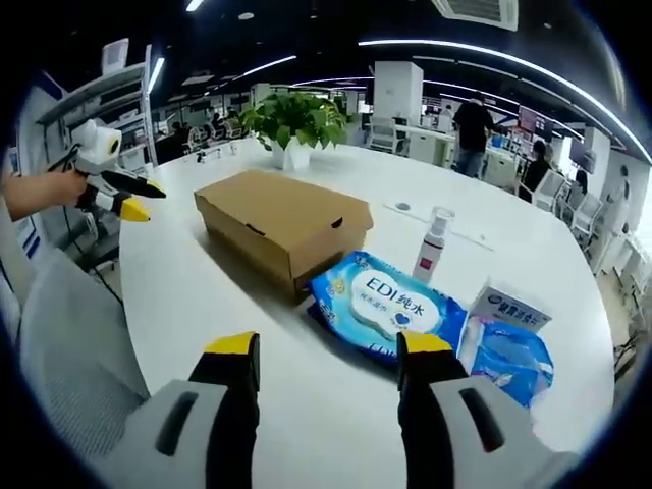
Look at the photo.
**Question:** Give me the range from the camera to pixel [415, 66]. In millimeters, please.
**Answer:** 3751 millimeters

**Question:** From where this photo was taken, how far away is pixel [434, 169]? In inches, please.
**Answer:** 32.7 inches

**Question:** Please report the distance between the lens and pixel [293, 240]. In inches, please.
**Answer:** 8.8 inches

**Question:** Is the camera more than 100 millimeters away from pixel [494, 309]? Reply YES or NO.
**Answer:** YES

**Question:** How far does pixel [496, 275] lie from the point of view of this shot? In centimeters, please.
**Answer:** 29.4 centimeters

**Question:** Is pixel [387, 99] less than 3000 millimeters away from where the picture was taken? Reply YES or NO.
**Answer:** NO

